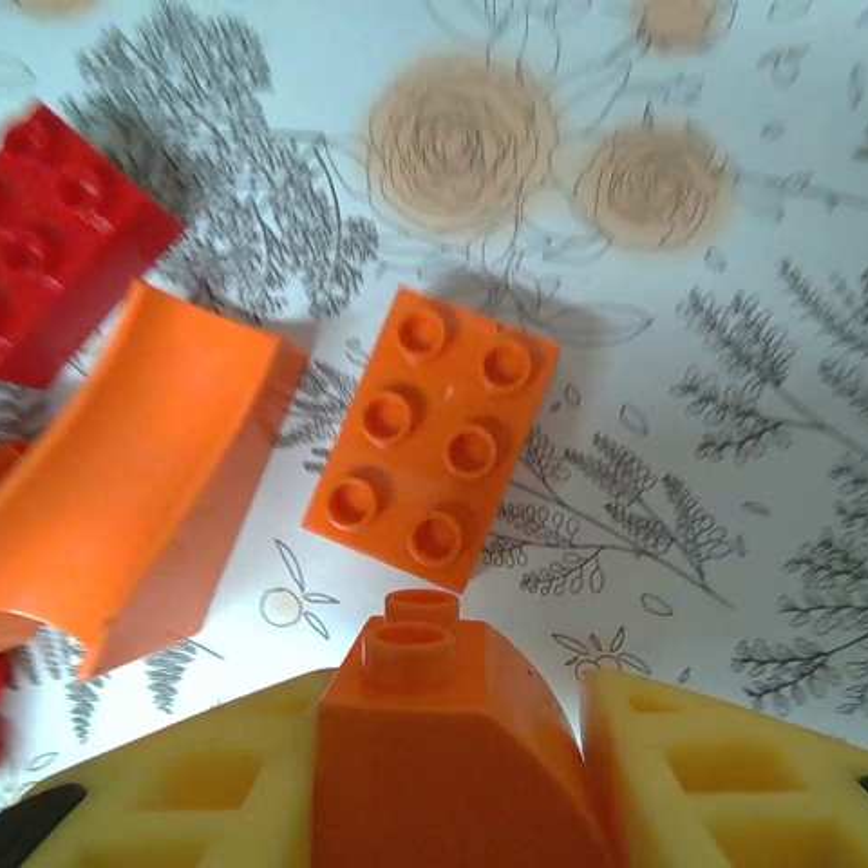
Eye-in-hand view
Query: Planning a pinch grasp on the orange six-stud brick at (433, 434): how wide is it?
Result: 1.2 inches
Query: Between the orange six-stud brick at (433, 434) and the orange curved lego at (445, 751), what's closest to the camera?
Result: the orange curved lego
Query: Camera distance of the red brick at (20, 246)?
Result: 5.3 inches
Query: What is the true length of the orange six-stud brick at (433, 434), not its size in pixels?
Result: 1.9 inches
